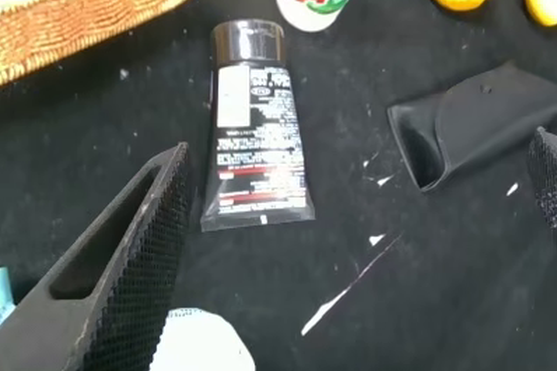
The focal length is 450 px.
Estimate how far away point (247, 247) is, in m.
0.284
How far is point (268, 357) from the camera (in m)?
0.269
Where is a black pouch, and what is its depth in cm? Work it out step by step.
Position in the image: (462, 125)
Edge pixels: (463, 81), (499, 153)
Size in the image = √((499 - 463)² + (153 - 81)²) = 80 px
True size ≈ 6.4 cm
Distance from the camera = focal length · true size / size in the image = 450 · 6.4 / 80 = 36.0 cm
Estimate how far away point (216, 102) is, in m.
0.280
